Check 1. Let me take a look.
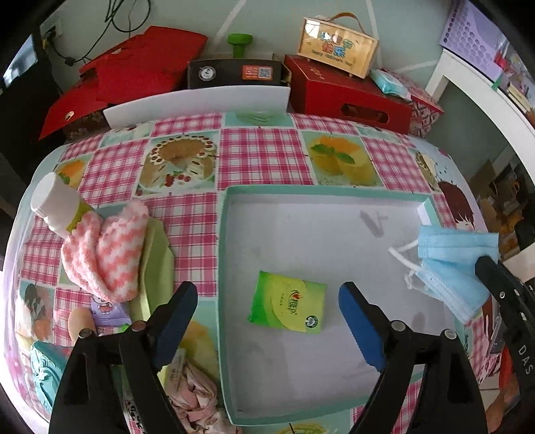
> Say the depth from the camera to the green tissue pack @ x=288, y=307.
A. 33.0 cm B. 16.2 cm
B.
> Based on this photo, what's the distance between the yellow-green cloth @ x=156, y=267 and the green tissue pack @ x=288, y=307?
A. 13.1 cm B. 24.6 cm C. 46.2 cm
A.
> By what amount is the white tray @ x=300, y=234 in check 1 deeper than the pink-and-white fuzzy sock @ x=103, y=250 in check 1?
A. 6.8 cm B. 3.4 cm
A.
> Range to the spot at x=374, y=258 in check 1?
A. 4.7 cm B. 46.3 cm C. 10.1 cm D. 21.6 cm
D.
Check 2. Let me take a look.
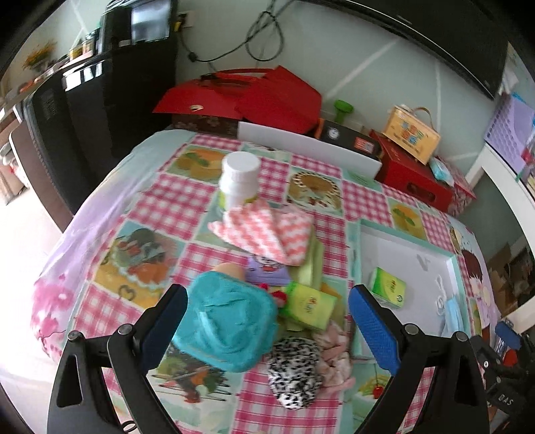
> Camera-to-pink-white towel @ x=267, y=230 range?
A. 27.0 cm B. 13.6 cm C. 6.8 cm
A.
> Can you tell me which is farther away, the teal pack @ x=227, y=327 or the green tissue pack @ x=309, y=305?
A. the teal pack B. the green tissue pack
B.
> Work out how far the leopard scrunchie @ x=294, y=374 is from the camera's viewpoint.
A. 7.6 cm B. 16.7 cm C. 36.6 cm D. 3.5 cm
B.
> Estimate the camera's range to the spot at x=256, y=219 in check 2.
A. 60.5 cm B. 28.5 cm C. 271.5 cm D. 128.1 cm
B.
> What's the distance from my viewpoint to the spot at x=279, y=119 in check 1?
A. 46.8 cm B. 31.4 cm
B.
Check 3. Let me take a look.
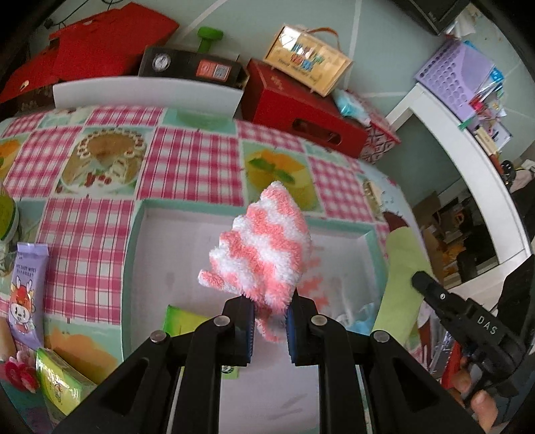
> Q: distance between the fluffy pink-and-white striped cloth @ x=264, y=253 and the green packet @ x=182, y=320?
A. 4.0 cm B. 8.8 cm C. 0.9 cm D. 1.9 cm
B.
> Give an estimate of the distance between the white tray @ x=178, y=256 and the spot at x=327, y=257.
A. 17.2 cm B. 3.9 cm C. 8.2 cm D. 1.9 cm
A.
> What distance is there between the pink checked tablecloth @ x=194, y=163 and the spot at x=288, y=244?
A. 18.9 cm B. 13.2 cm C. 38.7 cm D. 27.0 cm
A.
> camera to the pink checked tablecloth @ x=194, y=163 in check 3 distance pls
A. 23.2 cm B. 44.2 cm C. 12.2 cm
A.
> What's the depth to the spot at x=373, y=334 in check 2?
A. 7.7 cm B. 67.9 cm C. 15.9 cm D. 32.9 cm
A.
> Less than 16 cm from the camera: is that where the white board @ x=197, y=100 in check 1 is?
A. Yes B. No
B.
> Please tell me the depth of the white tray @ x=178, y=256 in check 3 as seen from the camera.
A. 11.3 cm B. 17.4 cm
B.
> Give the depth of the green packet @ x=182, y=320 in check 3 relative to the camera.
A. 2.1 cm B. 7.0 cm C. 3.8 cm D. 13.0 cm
D.
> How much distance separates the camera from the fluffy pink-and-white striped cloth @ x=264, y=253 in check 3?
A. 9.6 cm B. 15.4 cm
A.
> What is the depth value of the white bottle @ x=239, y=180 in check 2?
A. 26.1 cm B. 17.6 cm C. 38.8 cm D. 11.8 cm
A.
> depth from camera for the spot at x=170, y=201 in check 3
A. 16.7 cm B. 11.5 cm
A.
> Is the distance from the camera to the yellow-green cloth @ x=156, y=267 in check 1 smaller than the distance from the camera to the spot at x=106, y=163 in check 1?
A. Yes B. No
A.
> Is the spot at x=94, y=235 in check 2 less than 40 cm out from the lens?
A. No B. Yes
B.
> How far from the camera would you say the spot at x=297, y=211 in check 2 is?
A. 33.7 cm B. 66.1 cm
A.
